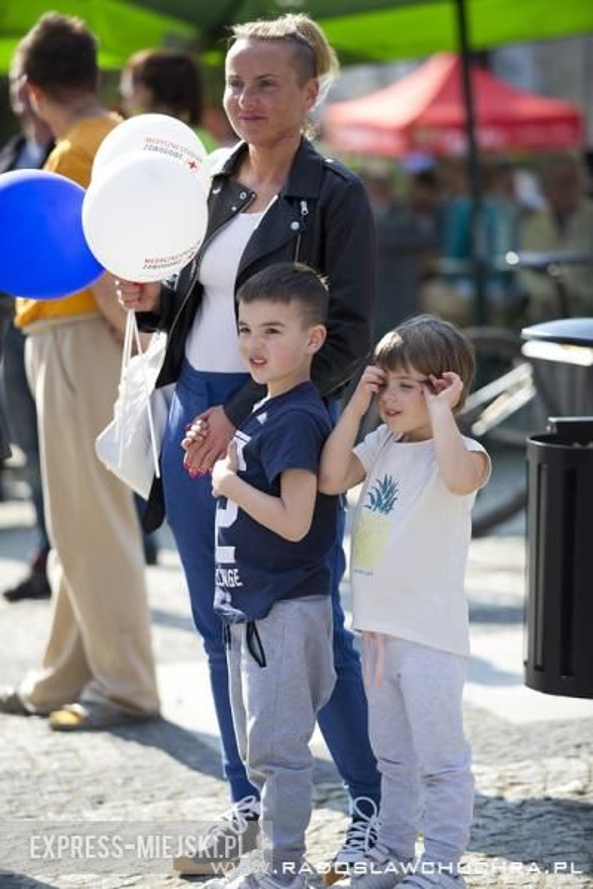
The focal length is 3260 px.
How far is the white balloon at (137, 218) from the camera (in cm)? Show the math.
Endpoints: (145, 152), (145, 283)
Physical size ~ 29.0 cm
Size in the image = 283 - 152 = 131 px
Depth = focal length * physical size / size in the image = 3260 * 29.0 / 131 = 721.7 cm
